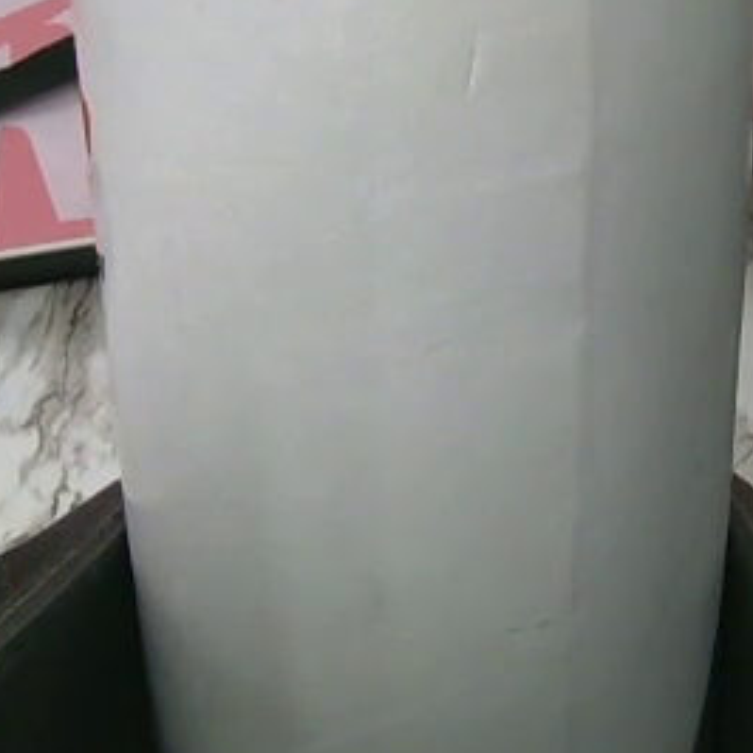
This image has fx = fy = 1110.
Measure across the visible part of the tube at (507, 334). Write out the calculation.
Actual size ~ 5.4 cm
Endpoints: (108, 334), (737, 334)
Size in pixels = 737 - 108 = 629 px
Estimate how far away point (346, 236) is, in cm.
7.9
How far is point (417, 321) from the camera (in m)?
0.08
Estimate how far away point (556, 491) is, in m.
0.09
